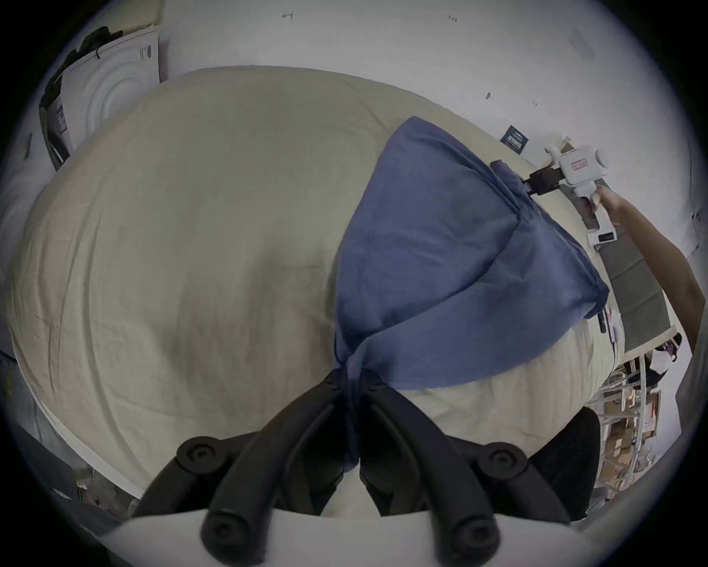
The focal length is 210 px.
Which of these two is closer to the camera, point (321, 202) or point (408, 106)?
point (321, 202)

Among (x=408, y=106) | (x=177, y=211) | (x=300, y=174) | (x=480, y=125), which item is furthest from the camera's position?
(x=480, y=125)

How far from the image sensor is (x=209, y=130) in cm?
17.8

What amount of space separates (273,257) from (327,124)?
22.2 centimetres

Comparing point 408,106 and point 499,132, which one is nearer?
point 408,106

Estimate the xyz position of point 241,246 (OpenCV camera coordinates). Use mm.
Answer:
(-80, -27, 133)

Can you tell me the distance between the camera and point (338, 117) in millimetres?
253

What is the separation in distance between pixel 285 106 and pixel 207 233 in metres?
0.27

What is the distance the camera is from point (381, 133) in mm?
255

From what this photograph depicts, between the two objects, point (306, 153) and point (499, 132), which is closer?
point (306, 153)

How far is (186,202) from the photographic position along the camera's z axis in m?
0.13

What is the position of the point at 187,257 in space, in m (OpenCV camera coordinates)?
(-0.118, -0.019, 0.117)

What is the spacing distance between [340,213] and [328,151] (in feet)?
0.31

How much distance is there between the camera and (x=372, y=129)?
256 mm

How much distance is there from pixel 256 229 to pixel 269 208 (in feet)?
0.07

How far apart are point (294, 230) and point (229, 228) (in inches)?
2.00

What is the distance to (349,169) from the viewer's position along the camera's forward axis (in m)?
0.20

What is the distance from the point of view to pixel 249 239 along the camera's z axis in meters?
0.14

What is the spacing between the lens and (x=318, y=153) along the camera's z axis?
19.4 cm

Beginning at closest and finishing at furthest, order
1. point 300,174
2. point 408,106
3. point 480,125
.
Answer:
point 300,174, point 408,106, point 480,125

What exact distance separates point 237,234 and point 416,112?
54.9 centimetres

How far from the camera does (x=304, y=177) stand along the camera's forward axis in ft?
0.57

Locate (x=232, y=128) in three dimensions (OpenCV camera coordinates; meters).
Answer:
(-0.156, -0.198, 0.187)
